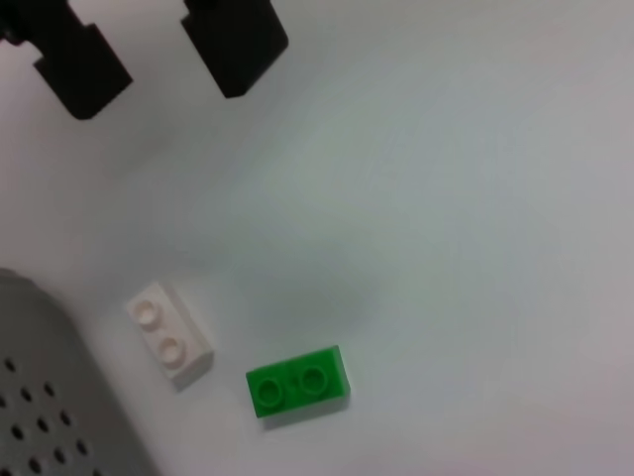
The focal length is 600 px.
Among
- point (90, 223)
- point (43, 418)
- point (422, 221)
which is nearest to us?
point (43, 418)

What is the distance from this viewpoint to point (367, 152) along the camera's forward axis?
205mm

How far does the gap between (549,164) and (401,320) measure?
2.67 inches

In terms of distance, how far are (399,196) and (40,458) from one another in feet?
0.430

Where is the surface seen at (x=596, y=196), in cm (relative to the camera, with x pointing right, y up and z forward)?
(8.8, 1.4, 18.6)

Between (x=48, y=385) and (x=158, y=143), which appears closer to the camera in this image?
(x=48, y=385)

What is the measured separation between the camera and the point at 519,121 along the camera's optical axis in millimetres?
193

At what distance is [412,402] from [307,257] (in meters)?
0.059

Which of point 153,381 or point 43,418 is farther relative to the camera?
point 153,381

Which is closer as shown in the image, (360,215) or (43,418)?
(43,418)

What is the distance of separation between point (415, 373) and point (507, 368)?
0.028m

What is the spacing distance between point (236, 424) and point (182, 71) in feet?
0.422

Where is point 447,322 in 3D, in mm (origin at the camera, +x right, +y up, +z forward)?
(44, -26, 195)

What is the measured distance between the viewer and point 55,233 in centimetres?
23.2

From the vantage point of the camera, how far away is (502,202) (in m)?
0.193

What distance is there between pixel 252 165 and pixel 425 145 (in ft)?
0.199

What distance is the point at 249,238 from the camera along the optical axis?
21.3 cm

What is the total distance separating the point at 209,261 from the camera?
0.709 feet

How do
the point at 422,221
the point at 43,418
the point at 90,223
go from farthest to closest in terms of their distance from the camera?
the point at 90,223 > the point at 422,221 > the point at 43,418

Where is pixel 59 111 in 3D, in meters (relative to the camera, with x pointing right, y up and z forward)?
(-0.097, 0.050, 0.236)

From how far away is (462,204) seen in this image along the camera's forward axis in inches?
7.72

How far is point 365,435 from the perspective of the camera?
198mm

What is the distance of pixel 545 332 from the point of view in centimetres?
18.7
